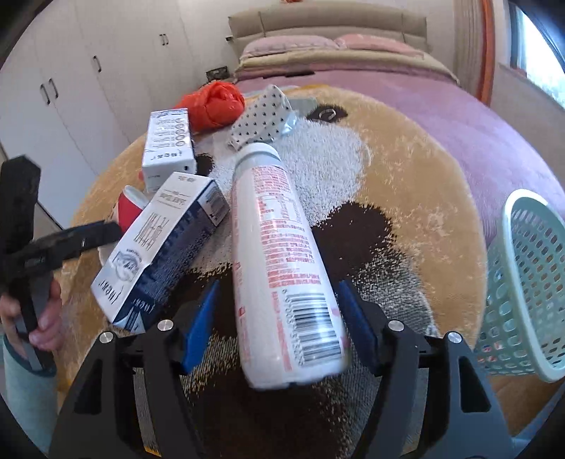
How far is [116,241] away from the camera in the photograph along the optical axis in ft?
0.486

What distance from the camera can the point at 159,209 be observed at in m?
0.153

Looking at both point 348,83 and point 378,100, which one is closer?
point 378,100

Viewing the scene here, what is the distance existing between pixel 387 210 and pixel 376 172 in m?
0.045

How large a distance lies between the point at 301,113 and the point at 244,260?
0.246 m

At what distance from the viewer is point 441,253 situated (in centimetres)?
12.6

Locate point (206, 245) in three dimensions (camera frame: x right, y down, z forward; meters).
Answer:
(-0.061, 0.013, 0.167)

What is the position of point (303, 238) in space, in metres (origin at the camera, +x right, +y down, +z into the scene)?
(0.011, 0.004, 0.108)

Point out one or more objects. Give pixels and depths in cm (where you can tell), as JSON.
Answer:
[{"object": "orange plastic bag", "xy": [211, 104], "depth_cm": 25.3}, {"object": "white bottle", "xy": [282, 254], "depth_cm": 9.5}, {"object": "dotted wrapper", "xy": [261, 117], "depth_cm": 21.8}, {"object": "pale green mesh basket", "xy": [530, 282]}]

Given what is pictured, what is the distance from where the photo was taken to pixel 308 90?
310 millimetres

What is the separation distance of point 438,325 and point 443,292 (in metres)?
0.024

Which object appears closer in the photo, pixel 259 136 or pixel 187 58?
pixel 259 136

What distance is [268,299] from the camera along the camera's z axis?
8.2cm

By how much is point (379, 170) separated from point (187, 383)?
0.752 feet

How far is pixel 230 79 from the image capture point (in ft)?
5.574

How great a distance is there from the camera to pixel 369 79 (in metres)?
0.949

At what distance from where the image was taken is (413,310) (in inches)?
4.33
